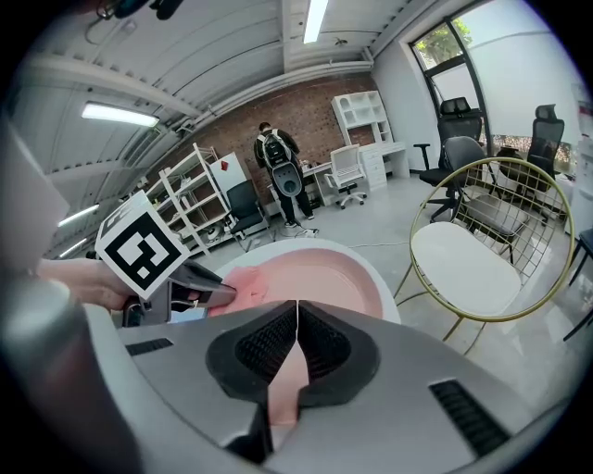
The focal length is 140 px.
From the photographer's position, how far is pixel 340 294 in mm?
181

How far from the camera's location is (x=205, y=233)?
273.9 cm

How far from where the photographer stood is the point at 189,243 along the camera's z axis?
9.035 ft

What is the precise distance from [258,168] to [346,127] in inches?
73.22

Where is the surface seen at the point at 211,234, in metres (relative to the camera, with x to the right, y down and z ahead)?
(-1.737, 0.066, 2.539)

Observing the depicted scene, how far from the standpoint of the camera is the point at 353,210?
1.896 metres

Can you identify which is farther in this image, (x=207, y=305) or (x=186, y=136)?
(x=186, y=136)

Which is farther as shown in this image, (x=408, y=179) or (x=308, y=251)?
(x=408, y=179)

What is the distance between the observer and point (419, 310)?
0.563 meters

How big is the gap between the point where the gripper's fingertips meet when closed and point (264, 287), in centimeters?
15.5

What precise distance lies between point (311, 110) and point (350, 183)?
1711 mm

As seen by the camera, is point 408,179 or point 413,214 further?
point 408,179

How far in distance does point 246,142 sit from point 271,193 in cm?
114.6

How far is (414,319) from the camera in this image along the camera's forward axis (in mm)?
538

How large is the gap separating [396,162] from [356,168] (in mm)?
1343

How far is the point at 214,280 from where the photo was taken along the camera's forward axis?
0.640 feet

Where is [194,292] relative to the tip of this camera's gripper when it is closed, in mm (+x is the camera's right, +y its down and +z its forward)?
(-120, 21, 33)

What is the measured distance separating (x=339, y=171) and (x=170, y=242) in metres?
2.042

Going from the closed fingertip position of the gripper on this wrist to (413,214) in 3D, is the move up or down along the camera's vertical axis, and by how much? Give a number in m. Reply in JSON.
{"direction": "up", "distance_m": 0.240}

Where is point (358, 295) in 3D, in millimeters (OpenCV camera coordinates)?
(76, 82, 162)

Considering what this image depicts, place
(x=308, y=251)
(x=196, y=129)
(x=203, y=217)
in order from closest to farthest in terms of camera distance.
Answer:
(x=308, y=251) < (x=196, y=129) < (x=203, y=217)

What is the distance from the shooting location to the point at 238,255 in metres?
2.042

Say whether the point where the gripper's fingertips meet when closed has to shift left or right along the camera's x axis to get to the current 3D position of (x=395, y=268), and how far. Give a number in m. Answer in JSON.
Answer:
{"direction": "right", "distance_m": 0.703}

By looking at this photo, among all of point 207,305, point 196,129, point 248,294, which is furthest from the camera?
point 196,129

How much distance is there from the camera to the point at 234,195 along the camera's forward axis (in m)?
1.987

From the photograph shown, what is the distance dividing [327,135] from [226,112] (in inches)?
78.33

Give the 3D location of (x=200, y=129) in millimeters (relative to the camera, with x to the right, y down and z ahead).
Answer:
(-1993, -2082, 2122)
